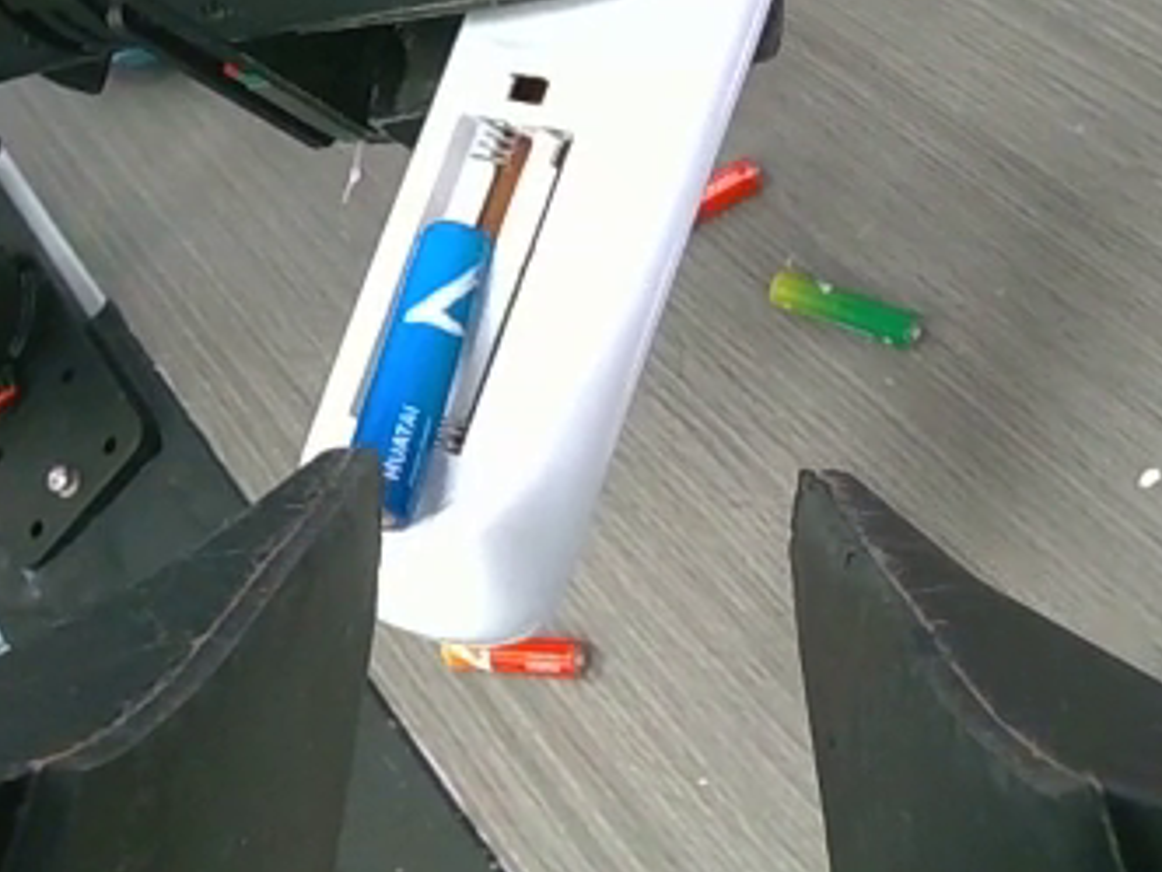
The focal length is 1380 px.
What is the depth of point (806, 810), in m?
0.337
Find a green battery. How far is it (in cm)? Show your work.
Position in the image: (799, 295)
Edges: (770, 284), (919, 335)
Size in the image = √((919 − 770)² + (335 − 284)²) = 157 px
True size ≈ 4.4 cm
Distance = focal length × true size / size in the image = 1380 × 4.4 / 157 = 38.7 cm
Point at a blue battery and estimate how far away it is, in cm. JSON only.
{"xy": [435, 306], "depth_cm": 18.0}
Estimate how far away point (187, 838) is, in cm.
8.0
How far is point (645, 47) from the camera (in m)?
0.182
